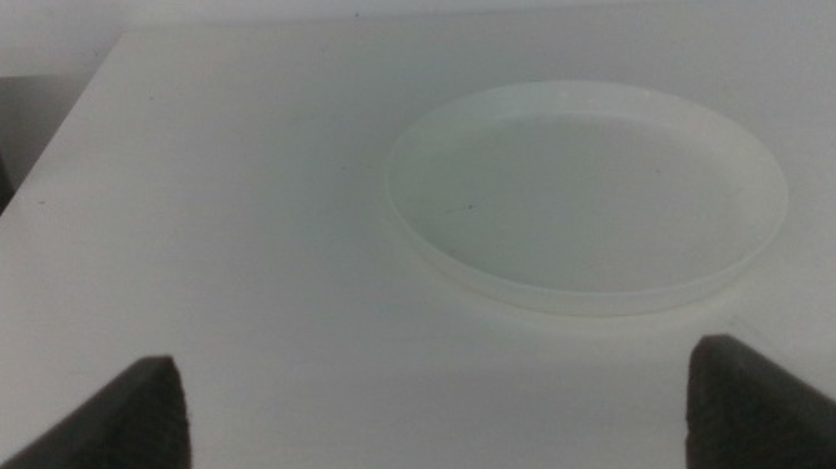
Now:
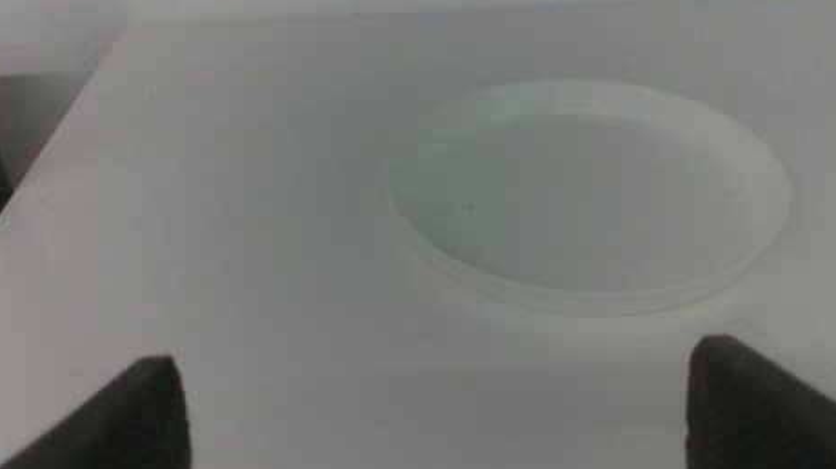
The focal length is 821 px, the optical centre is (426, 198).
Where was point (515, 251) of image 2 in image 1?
[515, 252]
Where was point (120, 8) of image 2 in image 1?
[122, 9]
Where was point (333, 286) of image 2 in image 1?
[333, 286]
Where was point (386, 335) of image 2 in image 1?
[386, 335]
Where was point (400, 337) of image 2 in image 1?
[400, 337]
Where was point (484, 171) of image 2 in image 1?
[484, 172]
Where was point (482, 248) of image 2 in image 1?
[482, 248]
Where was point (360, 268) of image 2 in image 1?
[360, 268]
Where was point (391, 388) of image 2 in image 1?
[391, 388]
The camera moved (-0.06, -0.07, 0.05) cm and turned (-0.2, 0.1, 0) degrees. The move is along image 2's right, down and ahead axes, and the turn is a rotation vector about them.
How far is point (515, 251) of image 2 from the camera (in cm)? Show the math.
Match in image 1: (515, 252)
Lens distortion: small
Without the rotation = (515, 252) rotated by (0.2, -0.1, 0) degrees = (514, 249)
Shift in y = 249 - 251 = -2 px, too small to triangulate
Depth by eye ~ 37.0 cm
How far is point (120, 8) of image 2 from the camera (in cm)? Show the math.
Match in image 1: (122, 9)
Lens distortion: small
Without the rotation = (122, 9) rotated by (0.2, -0.1, 0) degrees = (120, 6)
Shift in y = 6 - 8 = -2 px, too small to triangulate
Depth by eye ~ 61.9 cm
